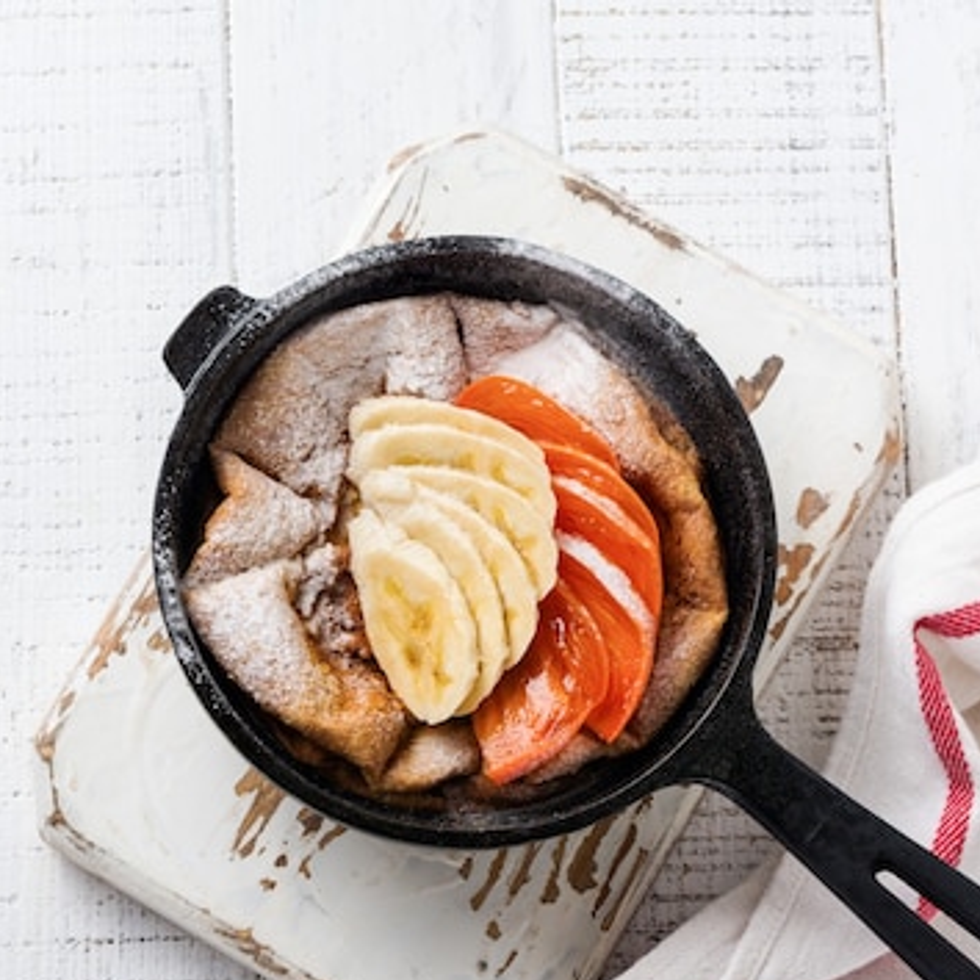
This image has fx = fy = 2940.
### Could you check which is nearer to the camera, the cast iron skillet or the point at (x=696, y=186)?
cast iron skillet

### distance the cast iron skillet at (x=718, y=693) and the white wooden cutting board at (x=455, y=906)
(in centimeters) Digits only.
13.0

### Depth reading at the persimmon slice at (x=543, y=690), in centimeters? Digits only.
77.7

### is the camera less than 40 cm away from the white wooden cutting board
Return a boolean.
False

